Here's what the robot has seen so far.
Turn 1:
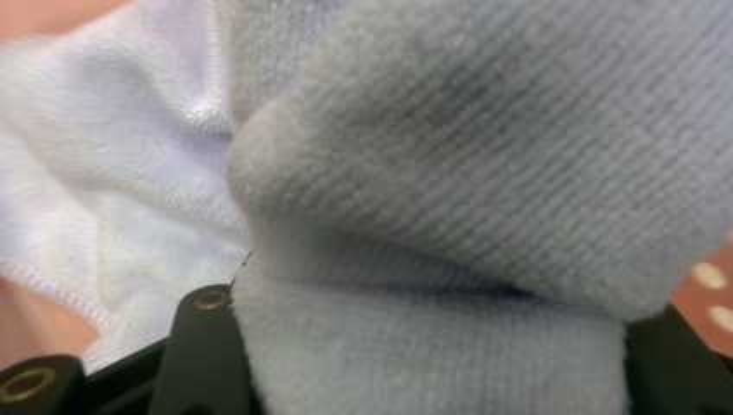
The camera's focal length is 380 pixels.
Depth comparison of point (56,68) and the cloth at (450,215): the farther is point (56,68).
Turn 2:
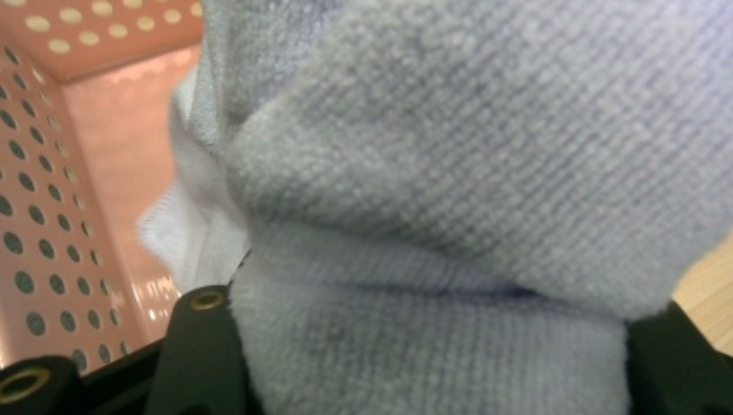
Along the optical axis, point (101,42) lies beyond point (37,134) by 3.4 centimeters.
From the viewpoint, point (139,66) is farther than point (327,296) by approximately 16.7 centimeters.
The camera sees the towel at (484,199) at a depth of 5.3 centimeters.
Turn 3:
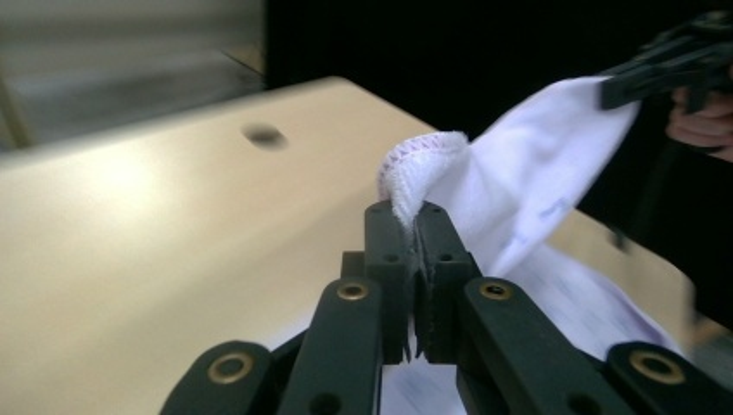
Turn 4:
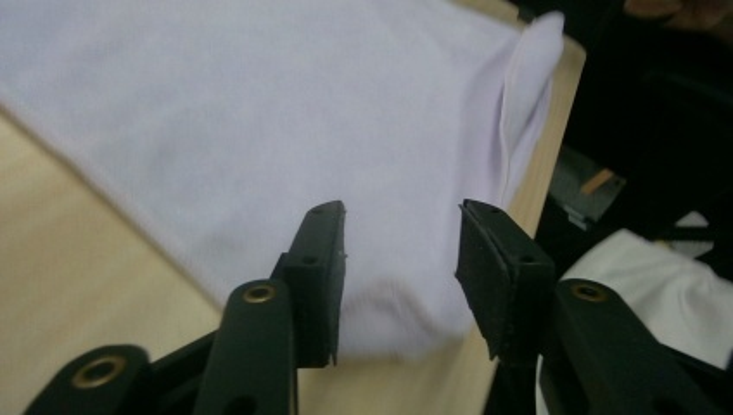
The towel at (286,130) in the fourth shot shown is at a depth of 21.4 centimeters.
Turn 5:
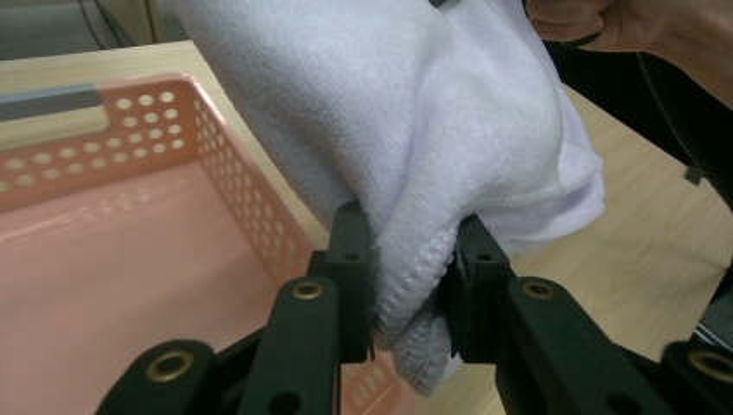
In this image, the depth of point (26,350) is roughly 22.4 centimeters.
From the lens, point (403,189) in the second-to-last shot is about 21.7 centimeters away.
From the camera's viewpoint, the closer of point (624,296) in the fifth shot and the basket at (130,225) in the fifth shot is the basket at (130,225) in the fifth shot.
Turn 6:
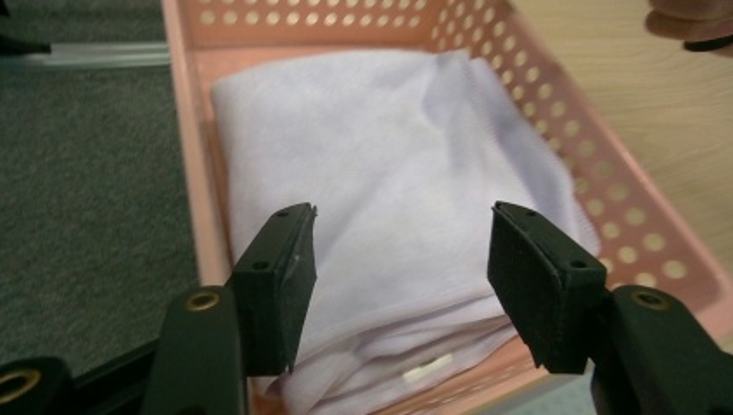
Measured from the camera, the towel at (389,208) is 18.8 centimeters away.
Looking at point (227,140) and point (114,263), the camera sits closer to point (227,140).
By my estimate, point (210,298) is 6.8 centimeters from the camera.
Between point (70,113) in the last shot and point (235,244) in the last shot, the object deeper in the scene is point (70,113) in the last shot.
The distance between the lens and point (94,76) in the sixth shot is 99.6 centimeters.
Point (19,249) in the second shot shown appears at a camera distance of 13.6 centimeters.
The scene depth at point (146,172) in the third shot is 38.8 centimeters.
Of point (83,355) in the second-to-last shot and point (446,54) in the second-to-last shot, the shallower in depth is point (446,54) in the second-to-last shot.
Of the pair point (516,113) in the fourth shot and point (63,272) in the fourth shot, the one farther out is point (516,113) in the fourth shot.
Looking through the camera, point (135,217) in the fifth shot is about 29.6 centimeters away.
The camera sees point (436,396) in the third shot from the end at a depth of 15.2 centimeters.
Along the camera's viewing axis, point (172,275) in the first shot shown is 13.6 centimeters out.
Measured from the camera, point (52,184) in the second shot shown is 17.2 centimeters away.
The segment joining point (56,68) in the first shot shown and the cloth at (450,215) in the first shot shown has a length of 15.7 centimeters.
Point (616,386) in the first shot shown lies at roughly 6.1 centimeters from the camera.
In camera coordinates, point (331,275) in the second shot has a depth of 6.1 centimeters.
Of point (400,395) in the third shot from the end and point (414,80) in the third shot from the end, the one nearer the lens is point (400,395) in the third shot from the end.
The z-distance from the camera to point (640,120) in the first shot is 4.9 centimeters.
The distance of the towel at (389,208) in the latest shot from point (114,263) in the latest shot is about 81.4 centimeters.
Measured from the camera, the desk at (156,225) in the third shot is 33.9 centimeters away.
